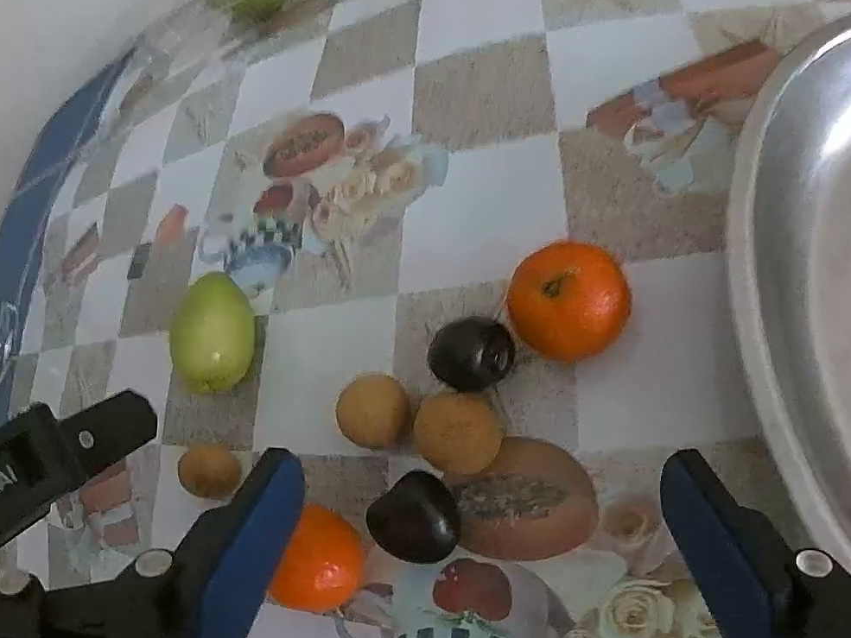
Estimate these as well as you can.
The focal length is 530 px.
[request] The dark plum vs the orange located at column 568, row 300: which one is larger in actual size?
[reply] The orange.
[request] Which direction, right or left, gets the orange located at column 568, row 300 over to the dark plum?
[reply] Left.
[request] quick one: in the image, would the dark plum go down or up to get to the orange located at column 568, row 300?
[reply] Up.
